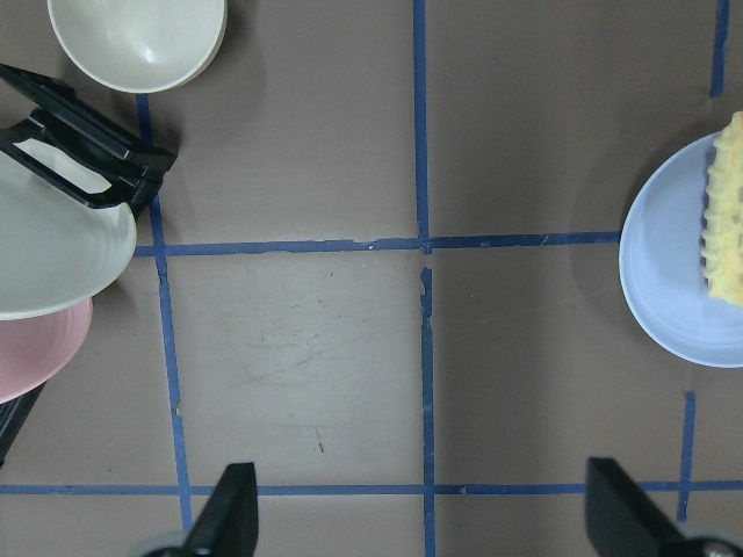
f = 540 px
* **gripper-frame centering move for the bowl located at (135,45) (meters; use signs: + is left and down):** (0.22, -0.22)
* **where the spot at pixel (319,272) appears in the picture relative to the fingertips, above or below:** above
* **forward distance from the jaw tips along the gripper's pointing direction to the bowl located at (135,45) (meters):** 0.32
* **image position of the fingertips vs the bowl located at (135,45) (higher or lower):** lower
